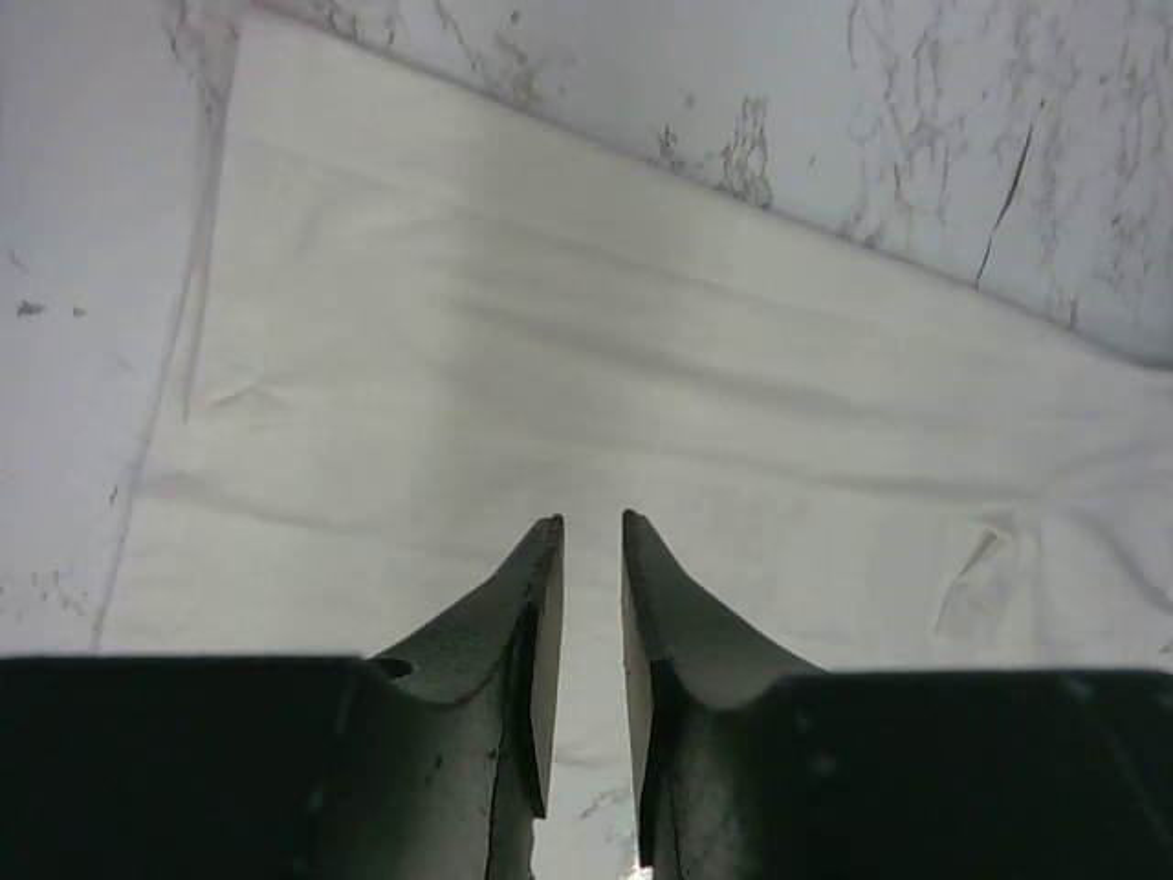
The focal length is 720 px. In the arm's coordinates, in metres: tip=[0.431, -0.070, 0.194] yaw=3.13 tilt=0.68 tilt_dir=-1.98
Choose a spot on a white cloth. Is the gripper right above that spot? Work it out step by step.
White cloth: pixel (473, 325)
Going straight down, the gripper lands at: (473, 384)
Error right in the picture ≈ 0.001 m
Error up in the picture ≈ 0.026 m
Picture right, in the arm's axes = (cos(yaw), sin(yaw)) = (cos(3.13), sin(3.13)) = (-1.000, 0.012)
Picture up, in the arm's axes = (-sin(yaw), cos(yaw)) = (-0.012, -1.000)
Move = error right × picture right + error up × picture up = 0.001 × (-1.000, 0.012) + 0.026 × (-0.012, -1.000) = (-0.001, -0.026) m
Target = tip + move = (0.431, -0.070) + (-0.001, -0.026) = (0.430, -0.096) m
Distance to move = √((-0.001)² + (-0.026)²) = 0.026 m
Lined up (within 0.02 m)? 0.026 ≥ 0.02, so no
